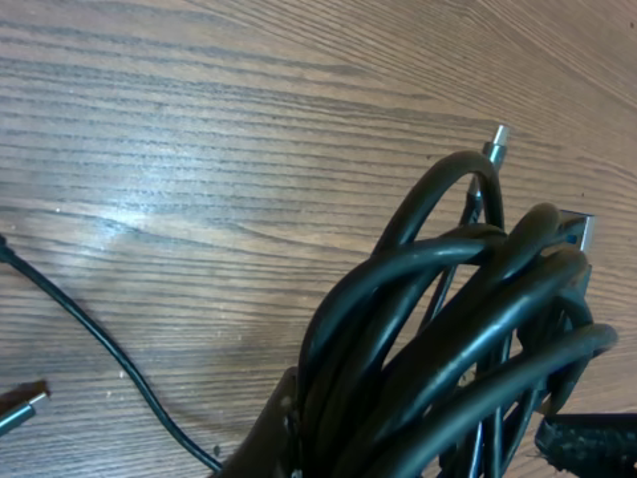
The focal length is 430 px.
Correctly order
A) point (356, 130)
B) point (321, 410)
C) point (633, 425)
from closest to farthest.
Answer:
point (321, 410) < point (633, 425) < point (356, 130)

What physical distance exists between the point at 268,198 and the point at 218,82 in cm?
7.3

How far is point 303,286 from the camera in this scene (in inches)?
10.95

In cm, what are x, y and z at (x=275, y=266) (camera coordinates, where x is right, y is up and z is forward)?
(-2.7, -1.7, 26.8)

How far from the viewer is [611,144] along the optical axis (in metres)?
0.497

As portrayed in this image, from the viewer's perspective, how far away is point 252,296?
0.853 feet

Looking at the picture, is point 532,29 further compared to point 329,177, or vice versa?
point 532,29

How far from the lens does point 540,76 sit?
1.392 feet

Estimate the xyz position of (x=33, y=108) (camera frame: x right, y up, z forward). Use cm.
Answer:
(-13.4, 6.2, 20.6)

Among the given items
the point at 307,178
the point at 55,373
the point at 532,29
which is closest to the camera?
the point at 55,373

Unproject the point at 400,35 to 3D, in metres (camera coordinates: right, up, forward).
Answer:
(0.062, 0.156, 0.327)

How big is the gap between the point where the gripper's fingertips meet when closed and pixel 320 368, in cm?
1.4

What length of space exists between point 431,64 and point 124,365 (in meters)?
0.306

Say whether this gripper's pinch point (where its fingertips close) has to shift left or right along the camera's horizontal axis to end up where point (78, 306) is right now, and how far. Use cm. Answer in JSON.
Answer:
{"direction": "left", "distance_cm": 11.9}

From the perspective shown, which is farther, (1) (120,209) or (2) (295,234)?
(2) (295,234)

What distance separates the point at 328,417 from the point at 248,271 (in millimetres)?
188

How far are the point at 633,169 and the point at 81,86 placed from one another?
60.0cm

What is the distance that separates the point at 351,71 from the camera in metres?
0.302

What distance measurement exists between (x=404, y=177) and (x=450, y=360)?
10.49 inches

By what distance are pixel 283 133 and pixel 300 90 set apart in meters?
0.032

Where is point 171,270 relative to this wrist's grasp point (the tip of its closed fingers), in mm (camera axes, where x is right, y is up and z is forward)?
(-81, 17, 141)

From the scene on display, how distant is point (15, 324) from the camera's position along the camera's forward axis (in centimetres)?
20.0

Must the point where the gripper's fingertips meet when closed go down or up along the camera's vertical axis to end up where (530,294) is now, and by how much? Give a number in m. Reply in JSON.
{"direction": "up", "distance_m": 0.024}

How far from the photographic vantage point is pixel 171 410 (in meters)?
0.234

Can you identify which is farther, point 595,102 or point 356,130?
point 595,102

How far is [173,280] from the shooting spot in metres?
0.236

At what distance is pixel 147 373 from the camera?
0.229 meters
